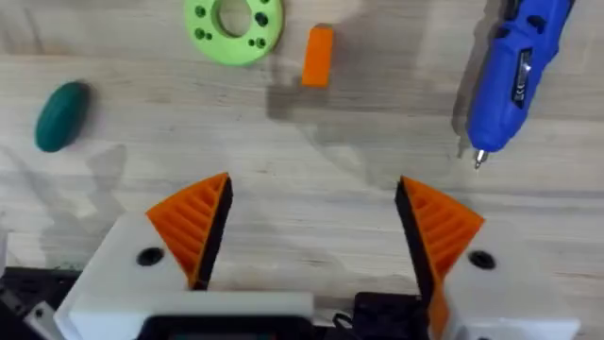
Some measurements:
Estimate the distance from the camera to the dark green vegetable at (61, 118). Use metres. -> 0.355
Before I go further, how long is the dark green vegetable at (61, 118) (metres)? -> 0.084
